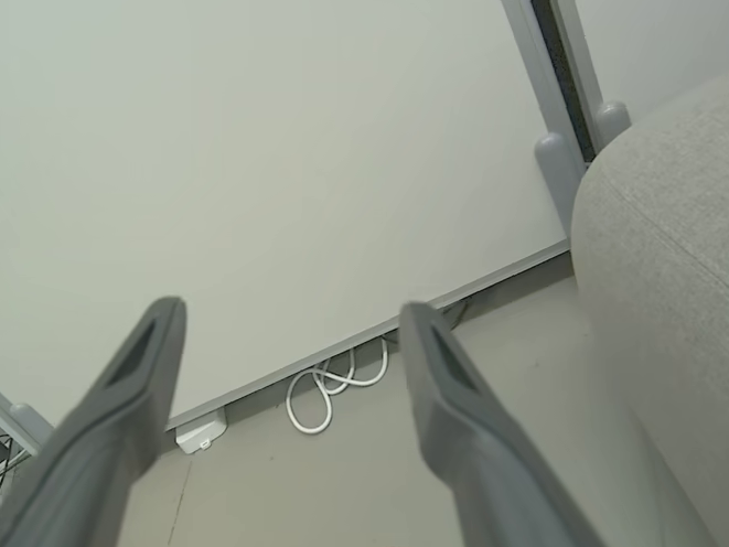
Q1. Which has more distance from the camera: the spot at pixel (206, 22) or the spot at pixel (276, 494)?
A1. The spot at pixel (276, 494)

Q2. Compare the depth of the spot at pixel (721, 83) and the spot at pixel (458, 240); which is closer to the camera?
A2. The spot at pixel (721, 83)

Q3. In the actual world, the spot at pixel (570, 65) is how far from the spot at pixel (206, 22)?
A3. 0.447 m

Q4. how far between the spot at pixel (458, 240) and the spot at pixel (35, 247)
A4. 0.616 m

